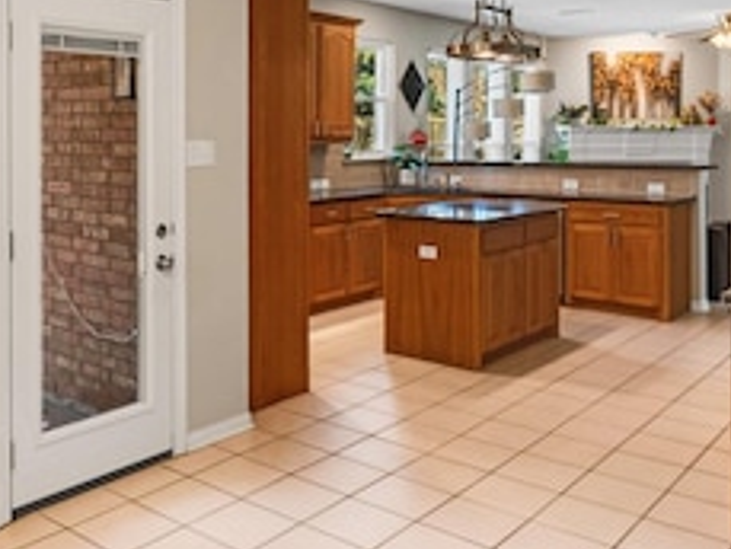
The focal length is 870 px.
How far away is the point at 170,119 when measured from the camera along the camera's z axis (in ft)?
11.9

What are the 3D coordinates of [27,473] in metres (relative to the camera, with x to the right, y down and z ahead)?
(-1.28, 0.73, 3.26)

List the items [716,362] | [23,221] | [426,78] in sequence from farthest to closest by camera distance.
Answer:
[426,78] > [716,362] > [23,221]

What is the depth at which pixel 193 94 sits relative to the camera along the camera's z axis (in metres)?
3.74

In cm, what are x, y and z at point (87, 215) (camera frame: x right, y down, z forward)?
(-113, -24, 340)

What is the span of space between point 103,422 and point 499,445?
1.80 meters

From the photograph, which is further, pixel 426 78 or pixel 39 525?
pixel 426 78

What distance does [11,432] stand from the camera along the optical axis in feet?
10.4

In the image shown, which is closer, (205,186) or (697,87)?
(205,186)

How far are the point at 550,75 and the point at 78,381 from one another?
321 inches

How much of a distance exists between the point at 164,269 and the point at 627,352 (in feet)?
11.2

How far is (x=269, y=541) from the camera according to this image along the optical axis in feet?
10.5

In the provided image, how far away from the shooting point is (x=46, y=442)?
332 centimetres

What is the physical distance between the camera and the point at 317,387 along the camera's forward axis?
5.02 meters

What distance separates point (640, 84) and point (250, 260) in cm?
802

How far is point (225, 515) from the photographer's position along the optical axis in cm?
337

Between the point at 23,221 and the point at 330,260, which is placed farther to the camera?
the point at 330,260

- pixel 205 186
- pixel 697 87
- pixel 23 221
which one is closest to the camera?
pixel 23 221

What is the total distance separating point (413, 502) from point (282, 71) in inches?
84.8

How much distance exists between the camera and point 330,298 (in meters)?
7.12

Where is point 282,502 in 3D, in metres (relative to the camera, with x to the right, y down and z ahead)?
(-0.35, 0.85, 3.51)

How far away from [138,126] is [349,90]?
3936mm

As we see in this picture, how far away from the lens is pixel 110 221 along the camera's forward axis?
350 cm
